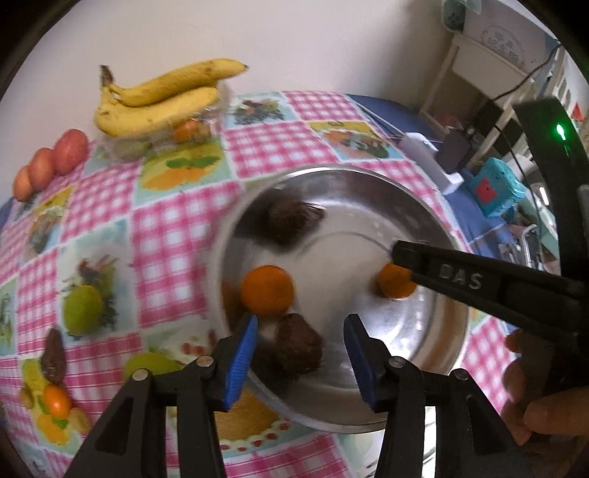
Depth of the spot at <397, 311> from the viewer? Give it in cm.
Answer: Approx. 19.5 cm.
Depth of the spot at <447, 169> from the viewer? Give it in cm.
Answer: Approx. 26.8 cm.
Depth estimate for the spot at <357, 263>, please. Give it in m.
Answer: Approx. 0.211 m.
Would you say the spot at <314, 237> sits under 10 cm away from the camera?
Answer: Nope.
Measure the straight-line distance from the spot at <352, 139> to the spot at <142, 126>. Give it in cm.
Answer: Approx. 28.8 cm.
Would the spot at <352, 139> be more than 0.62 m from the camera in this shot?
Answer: Nope.
